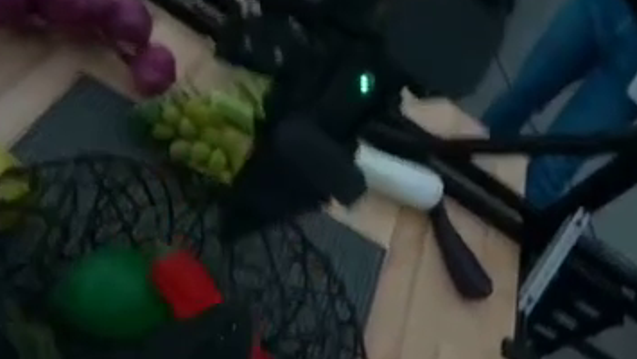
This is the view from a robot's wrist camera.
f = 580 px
### How far into the scene is the spot at pixel (223,105), counting from the camera (millimetres)? A rough figure will do. Tell me briefly.
The spot at pixel (223,105) is at a depth of 600 mm.

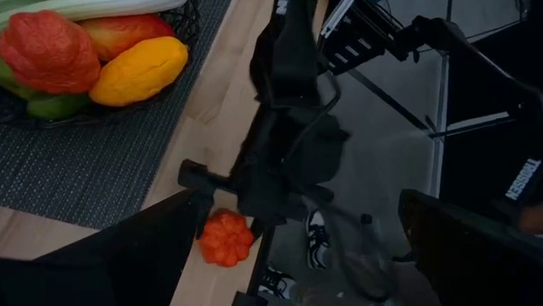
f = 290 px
### How far into the scene is the spot at pixel (304,262), counting from the camera (millimetres)? A rough figure will do. Tell me briefly.
The spot at pixel (304,262) is at a depth of 1557 mm.

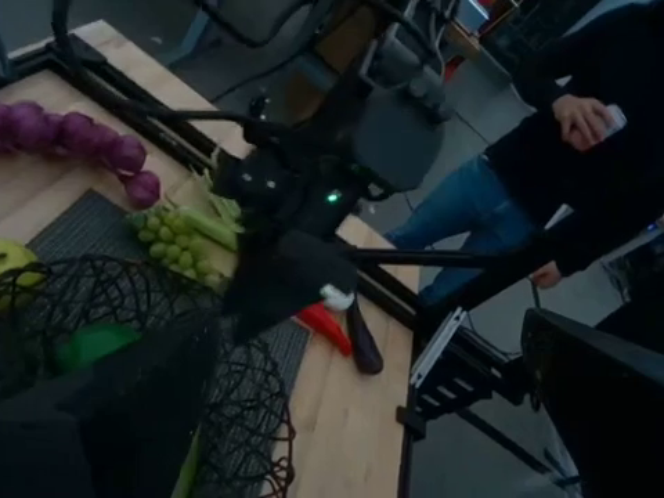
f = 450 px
### How far into the scene is the spot at pixel (382,473), counting from the camera (millimetres)? A rough figure will do. Tell me briefly.
The spot at pixel (382,473) is at a depth of 608 mm.

